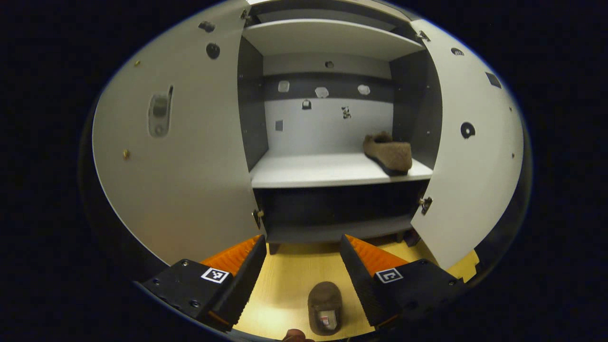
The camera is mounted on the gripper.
Question: Camera distance of the surface at x=313, y=86? Round it. Say it as you would aloud.
Answer: fifty centimetres

Question: How far is the surface at x=346, y=243 from where the picture was taken? Round it. Say it as you would aloud.
Answer: thirteen centimetres

Question: Quick one: the surface at x=430, y=155 or the surface at x=365, y=73, which is farther out from the camera?
Answer: the surface at x=365, y=73

Question: I need to know which is nearer the camera, the surface at x=331, y=138 or the surface at x=244, y=165.
Answer: the surface at x=244, y=165

